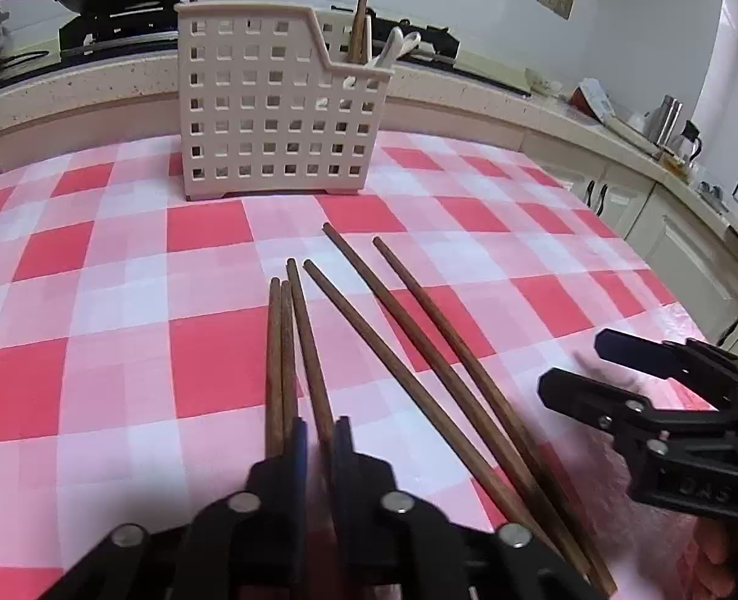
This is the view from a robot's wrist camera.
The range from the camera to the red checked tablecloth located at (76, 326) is 0.154 metres.
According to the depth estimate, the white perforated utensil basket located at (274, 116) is 0.232 metres from the camera.
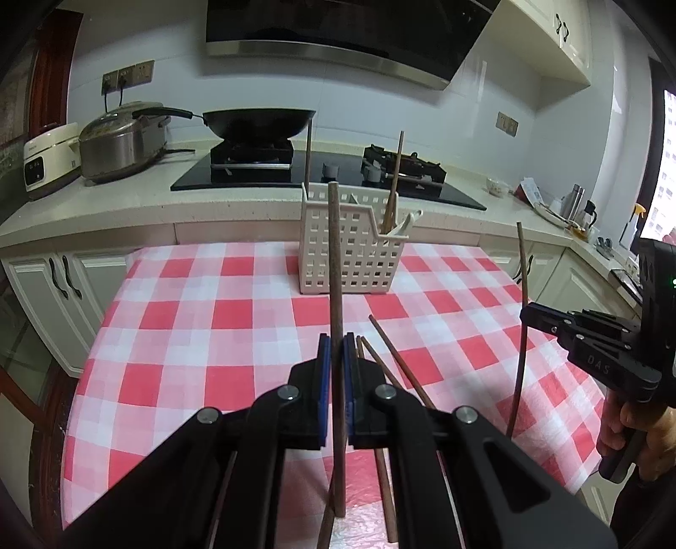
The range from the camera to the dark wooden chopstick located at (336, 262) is 0.127 metres.
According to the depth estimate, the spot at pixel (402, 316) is 0.380 metres from the camera.
